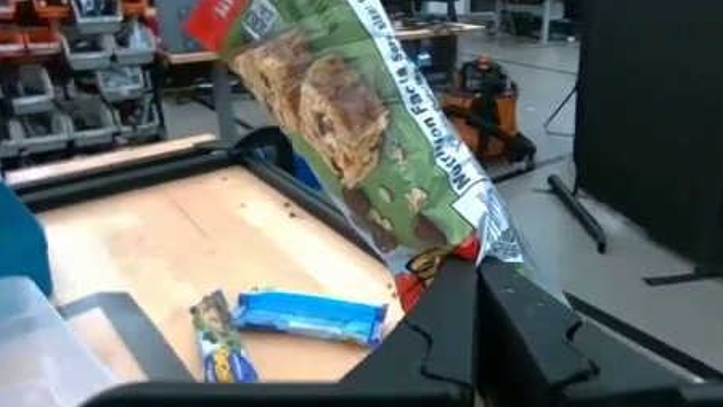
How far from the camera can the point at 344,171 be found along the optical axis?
0.114m

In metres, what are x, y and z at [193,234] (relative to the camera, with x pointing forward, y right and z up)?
(0.615, -0.187, -0.034)

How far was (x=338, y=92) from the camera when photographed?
11.3 centimetres

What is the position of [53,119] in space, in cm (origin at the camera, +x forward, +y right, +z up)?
(219.0, -120.6, 33.3)

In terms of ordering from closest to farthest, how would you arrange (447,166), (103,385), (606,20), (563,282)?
1. (447,166)
2. (103,385)
3. (563,282)
4. (606,20)

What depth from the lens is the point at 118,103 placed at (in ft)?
7.557

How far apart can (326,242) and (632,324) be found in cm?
151.8

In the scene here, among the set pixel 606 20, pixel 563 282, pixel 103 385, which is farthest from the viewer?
pixel 606 20

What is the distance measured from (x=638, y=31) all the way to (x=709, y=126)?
0.492m

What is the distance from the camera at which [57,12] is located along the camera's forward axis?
207.7 centimetres

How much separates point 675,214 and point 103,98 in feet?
7.935

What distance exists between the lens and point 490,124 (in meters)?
2.953

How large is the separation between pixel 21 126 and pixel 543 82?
3988mm

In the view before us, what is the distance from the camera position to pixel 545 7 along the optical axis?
523.4 cm

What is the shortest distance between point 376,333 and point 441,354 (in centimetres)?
36.3

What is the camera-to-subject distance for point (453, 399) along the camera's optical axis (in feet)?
0.114

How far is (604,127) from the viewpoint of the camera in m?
2.340

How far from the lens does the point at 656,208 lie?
2.139m

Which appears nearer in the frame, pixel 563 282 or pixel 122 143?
pixel 563 282

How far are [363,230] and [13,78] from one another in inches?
96.47

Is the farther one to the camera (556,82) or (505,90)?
(556,82)

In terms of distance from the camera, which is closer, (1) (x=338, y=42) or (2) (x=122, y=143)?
(1) (x=338, y=42)

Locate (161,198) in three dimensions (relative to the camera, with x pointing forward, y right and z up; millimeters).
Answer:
(710, -257, 7)
